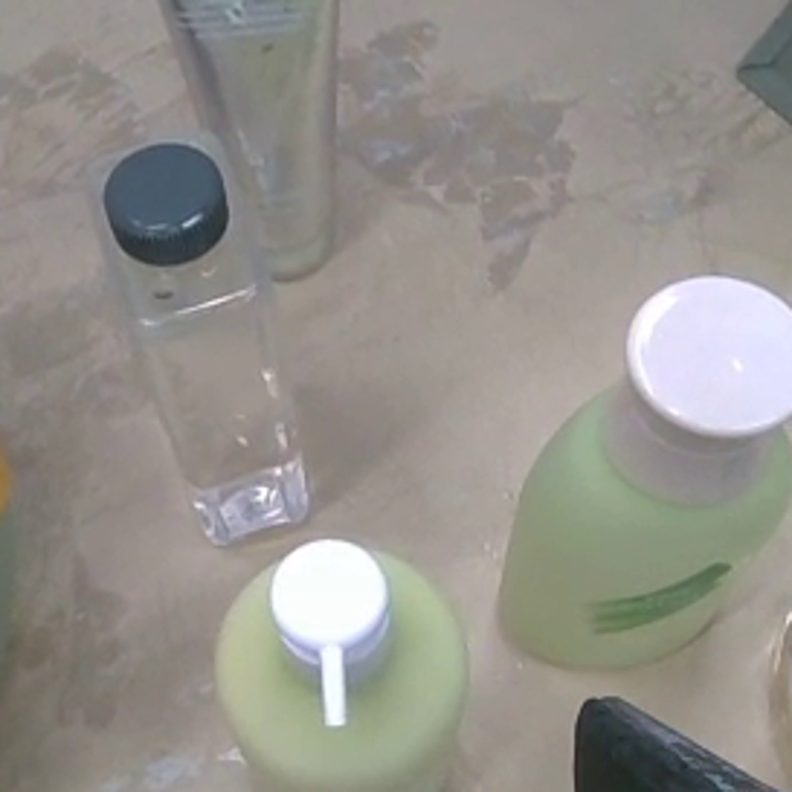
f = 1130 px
> check: width of the black cap < 2 centimetres?
No
> What's the z-distance of the black cap from the camera (centimeters)?
The depth is 32.7 centimetres.
> what depth is the pale green pump bottle at [662, 485] at
(in centimeters)
Looks like 31.1 centimetres.
